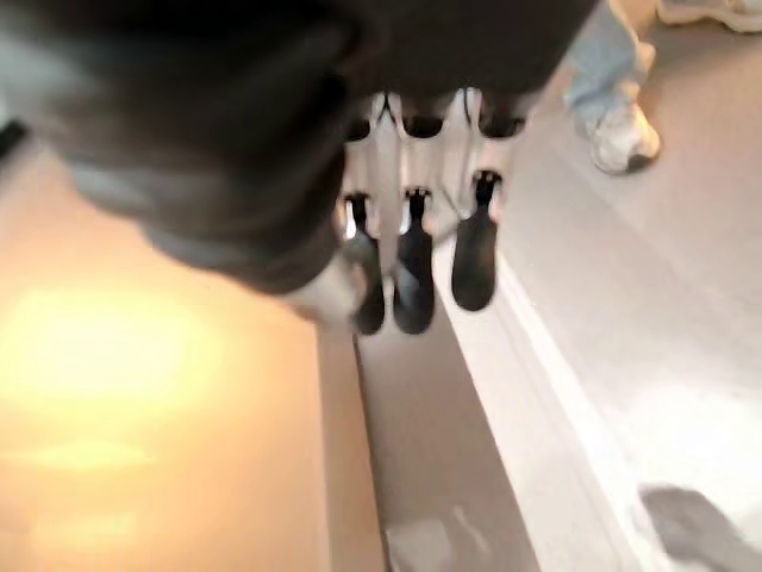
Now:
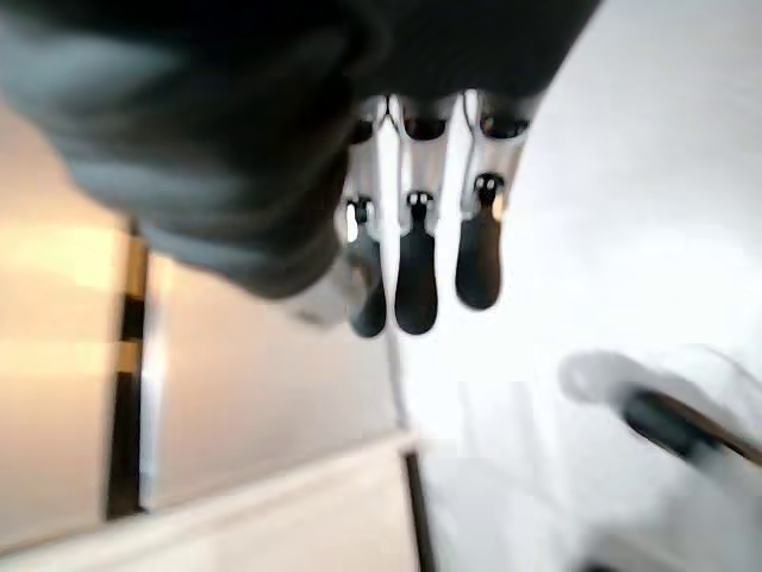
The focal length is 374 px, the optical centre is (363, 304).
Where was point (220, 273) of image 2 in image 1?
on the gripper
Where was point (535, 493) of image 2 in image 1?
out of view
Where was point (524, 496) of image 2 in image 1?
out of view
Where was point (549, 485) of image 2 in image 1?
out of view
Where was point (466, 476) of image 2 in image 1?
out of view
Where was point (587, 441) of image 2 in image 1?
out of view
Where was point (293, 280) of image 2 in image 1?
on the gripper
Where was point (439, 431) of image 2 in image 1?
out of view
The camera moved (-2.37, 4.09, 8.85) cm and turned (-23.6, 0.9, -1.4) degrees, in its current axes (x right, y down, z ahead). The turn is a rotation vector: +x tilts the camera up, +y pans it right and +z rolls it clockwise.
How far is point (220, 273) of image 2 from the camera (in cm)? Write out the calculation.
Same point in image 1: it moves with the camera, so can't triangulate
Depth ~ 7.1 cm
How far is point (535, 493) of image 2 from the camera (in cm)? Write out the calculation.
Same point in image 1: out of view, so can't triangulate
Depth ~ 61.9 cm
